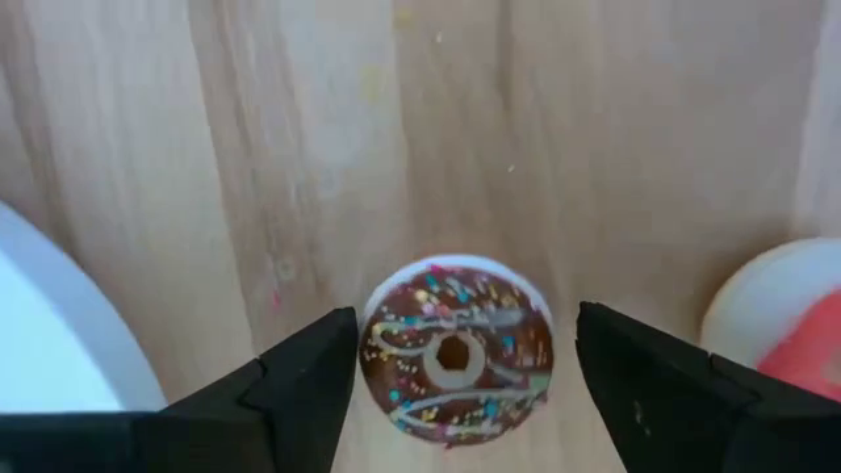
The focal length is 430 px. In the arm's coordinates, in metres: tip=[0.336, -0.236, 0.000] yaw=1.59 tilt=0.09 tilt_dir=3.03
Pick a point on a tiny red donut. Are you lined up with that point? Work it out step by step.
Tiny red donut: at (804, 344)
Going straight down, the gripper lands at: (463, 314)
Error right in the image ≈ 0.073 m
Error up in the image ≈ 0.000 m
Image right, in the arm's axes = (cos(yaw), sin(yaw)) = (cos(1.59), sin(1.59)) = (-0.019, 1.000)
Image up, in the arm's axes = (-sin(yaw), cos(yaw)) = (-1.000, -0.019)
Move = error right × image right + error up × image up = 0.073 × (-0.019, 1.000) + 0.000 × (-1.000, -0.019) = (-0.001, 0.073) m
New position = tip + move = (0.336, -0.236) + (-0.001, 0.073) = (0.335, -0.163) m
Distance to move = √((-0.001)² + 0.073²) = 0.073 m
Lined up (within 0.02 m)? 0.073 ≥ 0.02, so no
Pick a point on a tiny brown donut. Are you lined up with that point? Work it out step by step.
Tiny brown donut: at (455, 354)
Going straight down, the gripper lands at: (463, 314)
Error right in the image ≈ -0.003 m
Error up in the image ≈ -0.004 m
Image right, in the arm's axes = (cos(yaw), sin(yaw)) = (cos(1.59), sin(1.59)) = (-0.019, 1.000)
Image up, in the arm's axes = (-sin(yaw), cos(yaw)) = (-1.000, -0.019)
Move = error right × image right + error up × image up = -0.003 × (-0.019, 1.000) + (-0.004) × (-1.000, -0.019) = (0.004, -0.003) m
New position = tip + move = (0.336, -0.236) + (0.004, -0.003) = (0.340, -0.239) m
Distance to move = √(0.004² + (-0.003)²) = 0.005 m
Lined up (within 0.02 m)? 0.005 < 0.02, so yes
